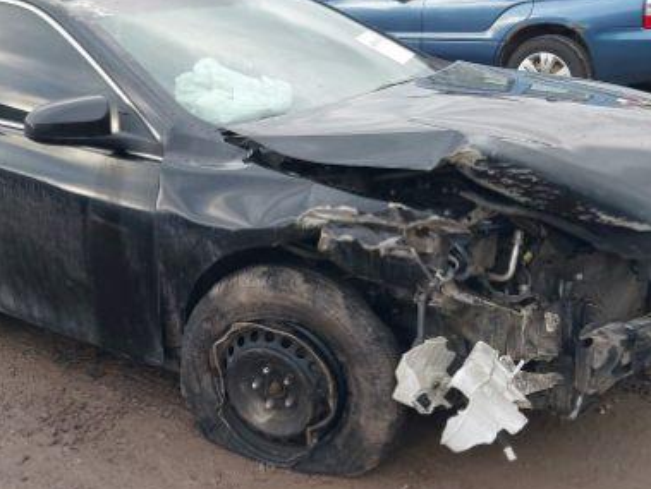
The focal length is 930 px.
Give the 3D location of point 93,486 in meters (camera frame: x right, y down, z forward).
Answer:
(-0.79, 0.82, 3.15)

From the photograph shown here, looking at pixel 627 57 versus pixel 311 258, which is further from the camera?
pixel 627 57

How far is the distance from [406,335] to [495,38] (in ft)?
16.6

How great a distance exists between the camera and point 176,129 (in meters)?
3.19

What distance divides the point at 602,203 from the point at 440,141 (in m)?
0.49

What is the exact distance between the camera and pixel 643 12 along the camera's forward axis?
23.0ft

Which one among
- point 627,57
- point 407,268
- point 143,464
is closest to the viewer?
point 407,268

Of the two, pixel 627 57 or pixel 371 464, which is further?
pixel 627 57

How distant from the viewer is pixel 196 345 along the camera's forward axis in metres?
3.20

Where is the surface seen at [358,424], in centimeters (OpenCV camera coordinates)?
(10, 57, 301)

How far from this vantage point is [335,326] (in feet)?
9.60

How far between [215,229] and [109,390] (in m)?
1.09

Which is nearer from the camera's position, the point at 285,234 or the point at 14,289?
the point at 285,234

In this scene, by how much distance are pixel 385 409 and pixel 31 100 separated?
5.88 ft

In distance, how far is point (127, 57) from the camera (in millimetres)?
3360

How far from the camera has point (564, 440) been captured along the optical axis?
11.1 feet

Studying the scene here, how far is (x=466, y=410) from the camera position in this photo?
286 cm

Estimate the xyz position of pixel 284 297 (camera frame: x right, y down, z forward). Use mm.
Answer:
(-133, 170, 2987)

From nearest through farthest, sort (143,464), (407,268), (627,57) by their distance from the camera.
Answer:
(407,268) < (143,464) < (627,57)

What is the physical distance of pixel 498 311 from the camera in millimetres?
2779

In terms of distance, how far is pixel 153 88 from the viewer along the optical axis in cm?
329

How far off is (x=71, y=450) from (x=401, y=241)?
1504 mm

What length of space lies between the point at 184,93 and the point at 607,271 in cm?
156
